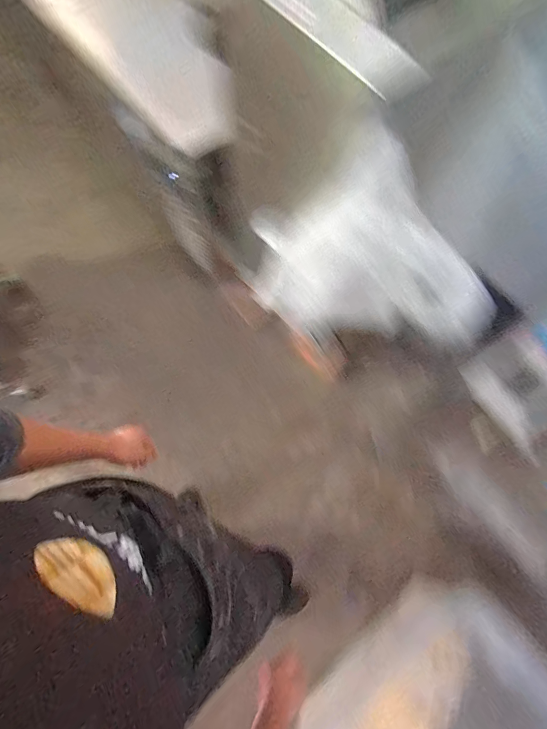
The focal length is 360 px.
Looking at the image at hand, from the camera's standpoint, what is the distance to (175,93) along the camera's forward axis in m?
1.207

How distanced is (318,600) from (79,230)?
1.995 metres

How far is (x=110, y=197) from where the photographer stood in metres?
1.652

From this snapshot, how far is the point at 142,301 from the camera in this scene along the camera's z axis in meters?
1.797

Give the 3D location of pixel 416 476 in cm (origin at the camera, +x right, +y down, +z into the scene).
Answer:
(56.4, 44.0, 140.9)

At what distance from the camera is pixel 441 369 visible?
4.566ft

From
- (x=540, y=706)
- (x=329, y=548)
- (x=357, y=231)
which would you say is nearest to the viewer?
(x=357, y=231)

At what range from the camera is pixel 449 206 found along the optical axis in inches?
36.08

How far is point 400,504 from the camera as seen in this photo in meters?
1.445

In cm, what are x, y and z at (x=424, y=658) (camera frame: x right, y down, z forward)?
(50.7, 98.5, 119.8)

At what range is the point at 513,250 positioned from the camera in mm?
881

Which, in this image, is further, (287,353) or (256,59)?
(287,353)

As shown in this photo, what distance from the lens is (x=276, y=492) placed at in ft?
5.165

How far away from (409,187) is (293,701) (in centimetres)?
89.2

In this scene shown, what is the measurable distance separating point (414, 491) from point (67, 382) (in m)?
1.619

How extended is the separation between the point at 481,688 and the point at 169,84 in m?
2.359

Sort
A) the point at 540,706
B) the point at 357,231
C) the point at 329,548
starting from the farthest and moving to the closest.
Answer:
the point at 329,548 > the point at 540,706 > the point at 357,231

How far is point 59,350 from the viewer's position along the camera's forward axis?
173.3 cm

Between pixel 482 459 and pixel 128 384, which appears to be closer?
pixel 482 459

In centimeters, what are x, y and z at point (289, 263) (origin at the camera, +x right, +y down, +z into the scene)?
(3.7, -22.7, 80.5)

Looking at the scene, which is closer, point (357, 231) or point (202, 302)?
point (357, 231)

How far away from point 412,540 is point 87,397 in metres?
1.556

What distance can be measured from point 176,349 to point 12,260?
0.847m
